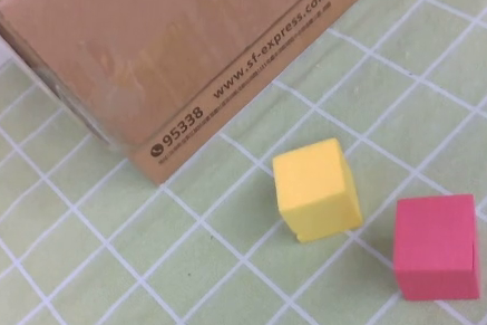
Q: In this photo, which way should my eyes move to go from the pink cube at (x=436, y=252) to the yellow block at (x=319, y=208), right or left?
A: left
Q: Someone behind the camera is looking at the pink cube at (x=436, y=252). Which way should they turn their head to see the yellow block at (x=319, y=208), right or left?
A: left
